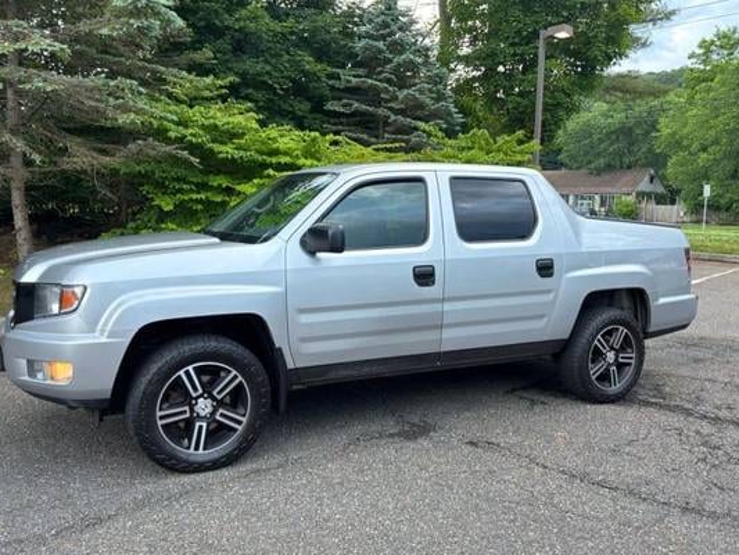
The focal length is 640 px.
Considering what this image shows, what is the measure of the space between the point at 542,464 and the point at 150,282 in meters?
2.51

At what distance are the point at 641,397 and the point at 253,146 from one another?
21.1ft

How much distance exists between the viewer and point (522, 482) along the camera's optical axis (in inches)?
140

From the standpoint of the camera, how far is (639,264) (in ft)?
16.7

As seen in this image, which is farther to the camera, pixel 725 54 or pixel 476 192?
pixel 725 54

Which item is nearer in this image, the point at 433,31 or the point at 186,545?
the point at 186,545

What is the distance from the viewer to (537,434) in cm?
428

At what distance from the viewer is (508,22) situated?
2032cm

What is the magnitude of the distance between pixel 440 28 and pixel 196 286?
20.3 meters

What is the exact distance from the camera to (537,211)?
4.78 m

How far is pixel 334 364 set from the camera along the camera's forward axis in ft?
13.3

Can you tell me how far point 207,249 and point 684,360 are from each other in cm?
489

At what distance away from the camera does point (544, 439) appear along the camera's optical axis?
4.20m

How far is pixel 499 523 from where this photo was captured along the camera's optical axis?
311cm

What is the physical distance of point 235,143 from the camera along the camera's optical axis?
9355mm

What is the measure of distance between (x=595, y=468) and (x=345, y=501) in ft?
4.97

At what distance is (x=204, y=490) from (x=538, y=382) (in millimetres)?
3131

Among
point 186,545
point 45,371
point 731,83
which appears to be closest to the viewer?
point 186,545

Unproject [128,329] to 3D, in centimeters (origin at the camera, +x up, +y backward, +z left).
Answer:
(-28, -349, 131)

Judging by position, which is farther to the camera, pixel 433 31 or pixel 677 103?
pixel 677 103

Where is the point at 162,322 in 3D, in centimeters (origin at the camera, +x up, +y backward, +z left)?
(-26, -367, 118)

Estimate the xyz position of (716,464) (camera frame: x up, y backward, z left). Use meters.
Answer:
(-1.13, -3.82, -2.10)

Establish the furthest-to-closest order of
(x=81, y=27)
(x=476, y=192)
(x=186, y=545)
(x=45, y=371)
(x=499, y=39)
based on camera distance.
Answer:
(x=499, y=39) > (x=81, y=27) > (x=476, y=192) > (x=45, y=371) > (x=186, y=545)
